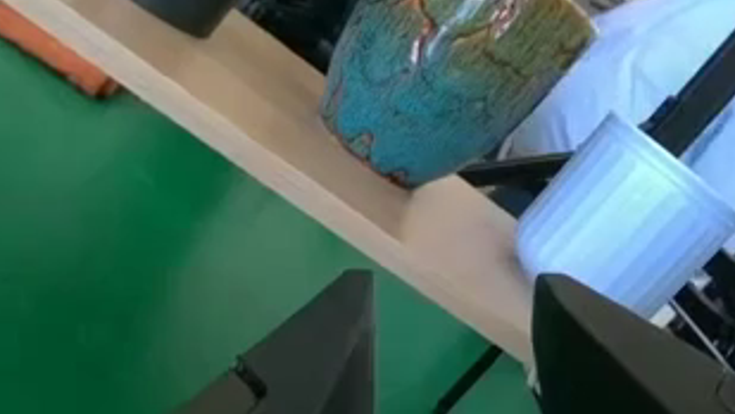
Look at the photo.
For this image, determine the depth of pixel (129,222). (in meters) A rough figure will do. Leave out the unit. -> 0.56
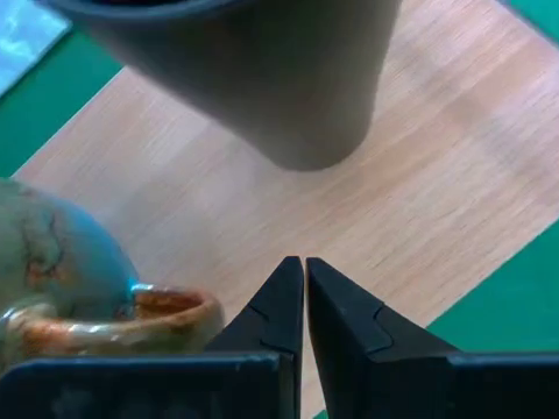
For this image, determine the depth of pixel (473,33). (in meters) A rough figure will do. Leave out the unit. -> 0.17
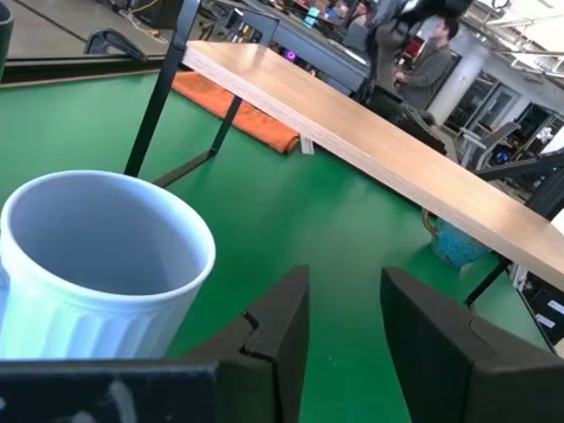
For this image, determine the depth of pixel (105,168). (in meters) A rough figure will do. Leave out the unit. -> 0.45
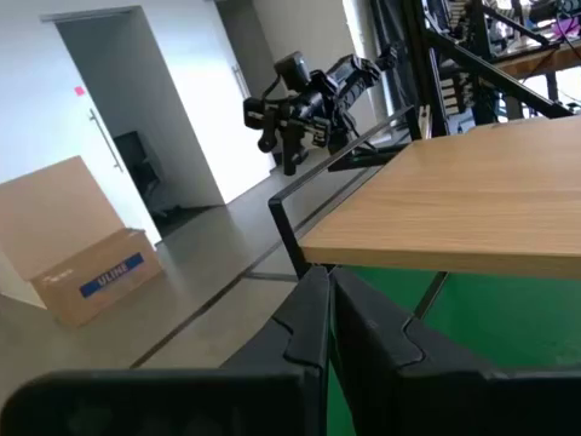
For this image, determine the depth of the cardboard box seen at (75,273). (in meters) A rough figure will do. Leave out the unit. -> 2.84
